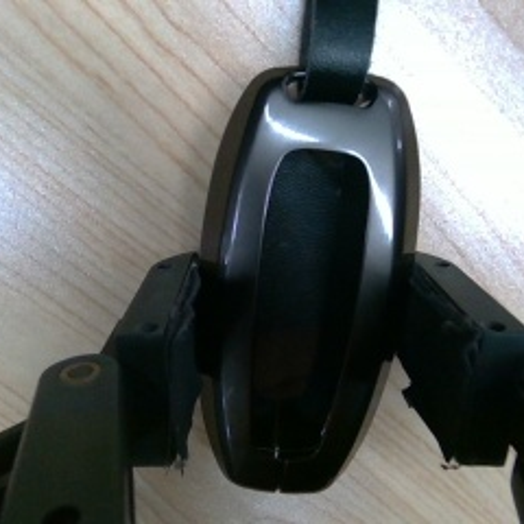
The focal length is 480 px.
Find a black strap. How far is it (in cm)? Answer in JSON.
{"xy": [339, 36], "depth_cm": 7.4}
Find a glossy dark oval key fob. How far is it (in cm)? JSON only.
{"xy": [308, 271], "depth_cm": 7.9}
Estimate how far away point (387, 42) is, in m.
0.095
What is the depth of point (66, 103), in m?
0.100
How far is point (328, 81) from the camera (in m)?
0.074
